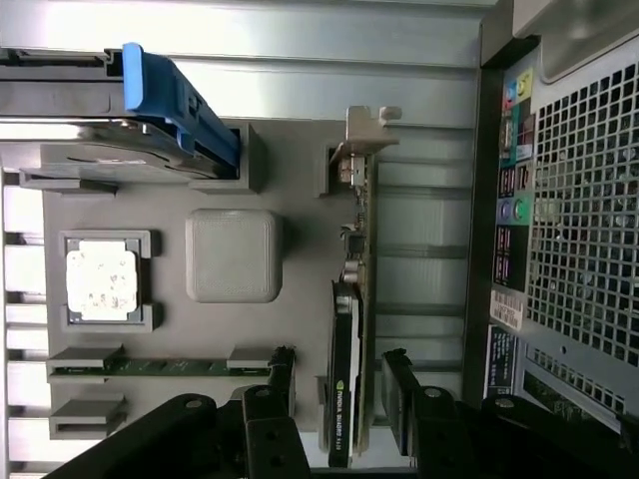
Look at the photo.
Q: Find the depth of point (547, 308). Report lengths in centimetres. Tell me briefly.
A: From the viewpoint of this photo, point (547, 308) is 19 centimetres away.
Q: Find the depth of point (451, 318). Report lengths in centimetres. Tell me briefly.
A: From the viewpoint of this photo, point (451, 318) is 27 centimetres away.
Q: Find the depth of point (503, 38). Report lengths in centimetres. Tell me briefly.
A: From the viewpoint of this photo, point (503, 38) is 21 centimetres away.
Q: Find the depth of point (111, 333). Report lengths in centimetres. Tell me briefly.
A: From the viewpoint of this photo, point (111, 333) is 26 centimetres away.
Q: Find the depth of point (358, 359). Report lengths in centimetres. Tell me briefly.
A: From the viewpoint of this photo, point (358, 359) is 19 centimetres away.
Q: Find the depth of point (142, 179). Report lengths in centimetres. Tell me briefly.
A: From the viewpoint of this photo, point (142, 179) is 23 centimetres away.
